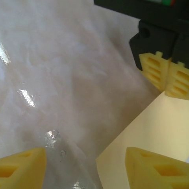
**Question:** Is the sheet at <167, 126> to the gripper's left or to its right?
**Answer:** right

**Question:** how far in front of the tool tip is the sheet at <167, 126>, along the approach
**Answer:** about 6.1 cm

